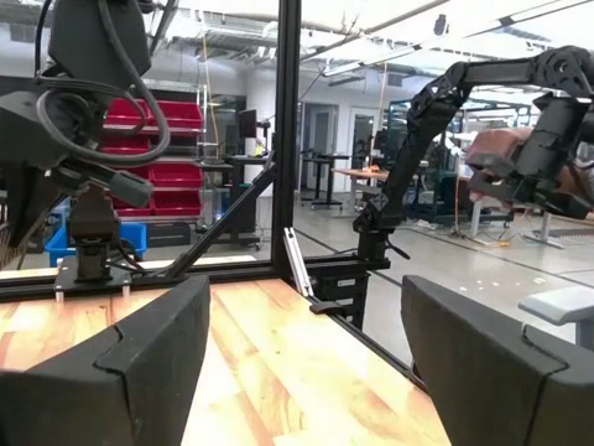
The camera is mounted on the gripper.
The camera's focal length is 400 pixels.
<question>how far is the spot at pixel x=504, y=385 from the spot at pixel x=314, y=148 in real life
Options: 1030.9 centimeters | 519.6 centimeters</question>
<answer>519.6 centimeters</answer>
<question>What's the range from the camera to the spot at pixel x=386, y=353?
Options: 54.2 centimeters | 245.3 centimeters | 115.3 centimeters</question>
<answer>54.2 centimeters</answer>
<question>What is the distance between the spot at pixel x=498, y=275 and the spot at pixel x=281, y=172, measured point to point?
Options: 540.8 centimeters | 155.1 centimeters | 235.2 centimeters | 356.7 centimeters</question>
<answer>356.7 centimeters</answer>
